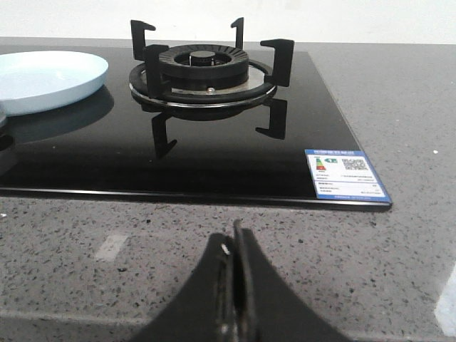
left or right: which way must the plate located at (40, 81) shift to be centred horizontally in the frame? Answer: Right
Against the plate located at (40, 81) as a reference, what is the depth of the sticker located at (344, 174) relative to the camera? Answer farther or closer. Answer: Closer
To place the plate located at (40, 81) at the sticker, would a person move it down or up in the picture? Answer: Down
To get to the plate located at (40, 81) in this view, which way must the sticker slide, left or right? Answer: Left
